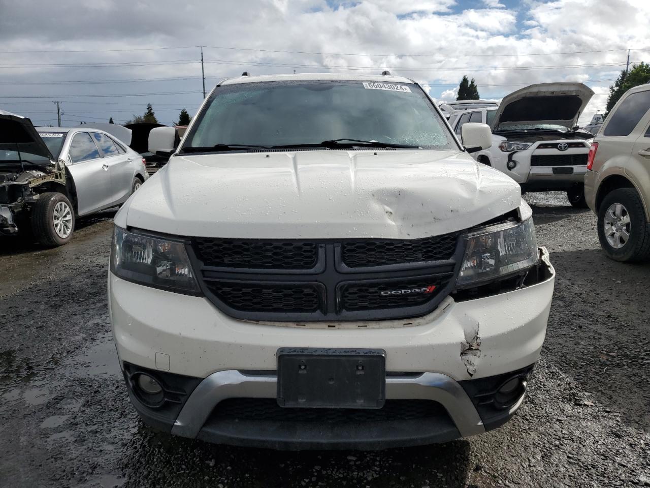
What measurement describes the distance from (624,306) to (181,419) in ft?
12.1

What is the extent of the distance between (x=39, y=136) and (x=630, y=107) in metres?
6.58

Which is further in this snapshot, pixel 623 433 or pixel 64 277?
pixel 64 277

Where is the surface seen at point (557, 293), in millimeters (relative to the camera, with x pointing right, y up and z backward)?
(2000, -421, -4453)

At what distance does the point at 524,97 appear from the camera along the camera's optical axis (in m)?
8.98

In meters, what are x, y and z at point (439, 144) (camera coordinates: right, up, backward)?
(0.64, 0.56, -2.93)

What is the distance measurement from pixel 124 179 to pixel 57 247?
1.95m

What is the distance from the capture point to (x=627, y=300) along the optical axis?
4246mm

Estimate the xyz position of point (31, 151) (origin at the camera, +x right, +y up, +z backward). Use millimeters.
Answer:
(-3644, 1149, -6430)

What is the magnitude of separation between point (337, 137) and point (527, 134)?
719 centimetres

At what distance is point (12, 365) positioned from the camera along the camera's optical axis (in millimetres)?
3211

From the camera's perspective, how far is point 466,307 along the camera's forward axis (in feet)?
6.00

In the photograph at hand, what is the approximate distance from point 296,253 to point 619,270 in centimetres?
448

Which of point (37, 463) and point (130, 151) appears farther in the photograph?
point (130, 151)

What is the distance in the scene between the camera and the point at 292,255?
180cm

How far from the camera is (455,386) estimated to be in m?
1.75

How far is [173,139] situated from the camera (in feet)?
11.1

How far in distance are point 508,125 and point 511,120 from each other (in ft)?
0.33

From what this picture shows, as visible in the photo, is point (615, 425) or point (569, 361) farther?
point (569, 361)

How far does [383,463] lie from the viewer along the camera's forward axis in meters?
2.12

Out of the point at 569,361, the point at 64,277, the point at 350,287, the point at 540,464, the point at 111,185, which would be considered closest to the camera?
the point at 350,287

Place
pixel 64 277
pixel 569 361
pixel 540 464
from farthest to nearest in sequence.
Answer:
pixel 64 277, pixel 569 361, pixel 540 464

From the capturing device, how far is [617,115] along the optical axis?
5.48m
